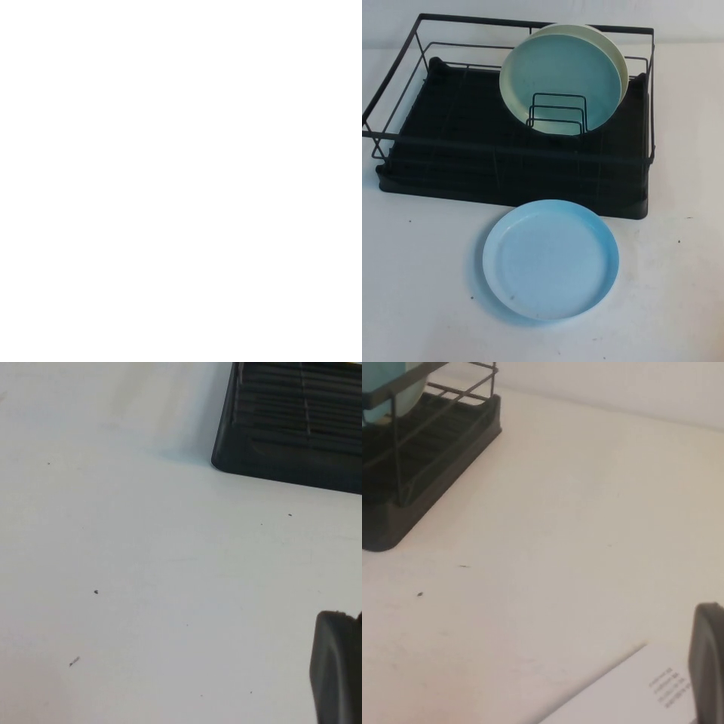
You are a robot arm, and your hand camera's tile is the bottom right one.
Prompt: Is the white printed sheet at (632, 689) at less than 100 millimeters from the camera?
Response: nope

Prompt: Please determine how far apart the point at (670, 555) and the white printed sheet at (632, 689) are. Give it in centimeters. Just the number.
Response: 18.3

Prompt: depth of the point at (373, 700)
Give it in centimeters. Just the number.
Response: 27.9

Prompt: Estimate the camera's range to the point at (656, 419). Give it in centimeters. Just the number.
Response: 78.2

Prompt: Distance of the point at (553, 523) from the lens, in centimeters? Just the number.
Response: 47.1

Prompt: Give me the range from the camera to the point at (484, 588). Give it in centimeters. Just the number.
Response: 37.6

